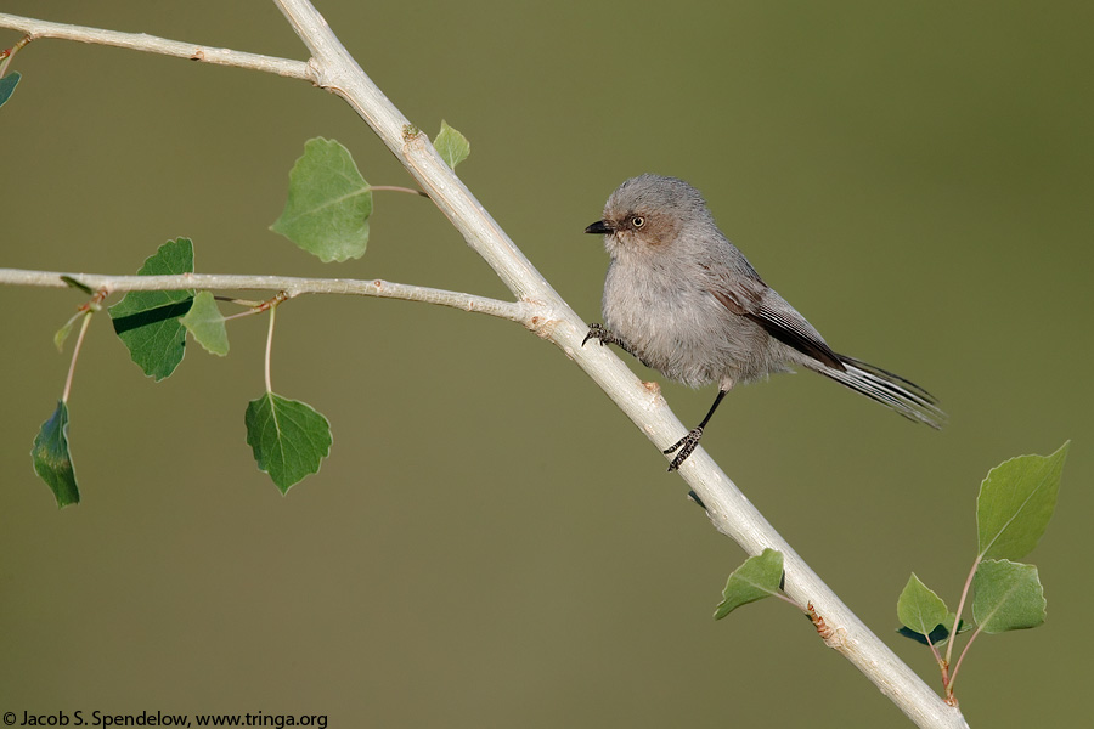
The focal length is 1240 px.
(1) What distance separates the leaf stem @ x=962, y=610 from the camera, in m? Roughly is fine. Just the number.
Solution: 0.29
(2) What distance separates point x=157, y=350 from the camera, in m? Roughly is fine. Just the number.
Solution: 0.31
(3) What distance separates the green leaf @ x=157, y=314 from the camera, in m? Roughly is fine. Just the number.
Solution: 0.31
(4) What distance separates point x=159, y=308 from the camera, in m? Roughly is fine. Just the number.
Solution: 0.30
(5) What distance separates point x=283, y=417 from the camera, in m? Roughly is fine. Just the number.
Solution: 0.31
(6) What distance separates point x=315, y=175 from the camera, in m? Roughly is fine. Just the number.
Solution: 0.31
